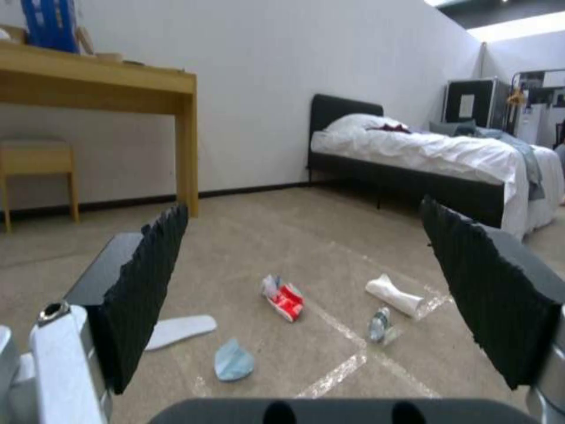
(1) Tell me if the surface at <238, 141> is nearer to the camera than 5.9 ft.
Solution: No
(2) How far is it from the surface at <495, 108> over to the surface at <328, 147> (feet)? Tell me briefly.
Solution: About 11.8 ft.
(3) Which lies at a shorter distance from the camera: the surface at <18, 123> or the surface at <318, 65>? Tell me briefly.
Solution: the surface at <18, 123>
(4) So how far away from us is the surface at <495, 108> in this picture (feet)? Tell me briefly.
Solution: Around 16.0 ft.
